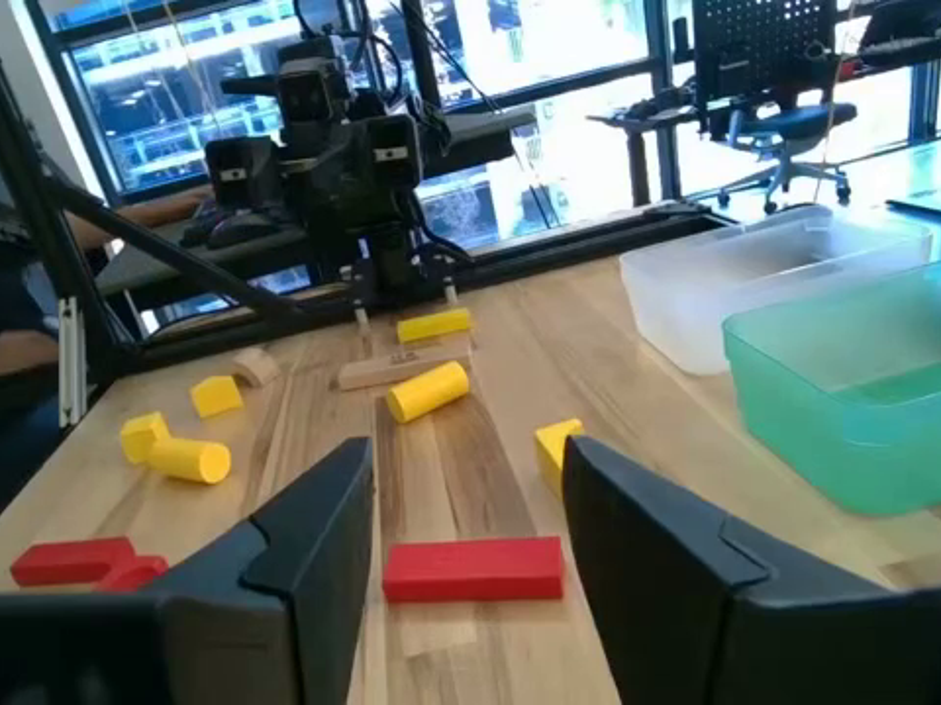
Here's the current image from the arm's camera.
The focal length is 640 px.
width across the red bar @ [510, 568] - 2.9 cm
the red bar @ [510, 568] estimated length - 8.9 cm
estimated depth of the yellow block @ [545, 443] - 37.6 cm
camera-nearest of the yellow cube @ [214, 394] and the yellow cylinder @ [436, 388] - the yellow cylinder
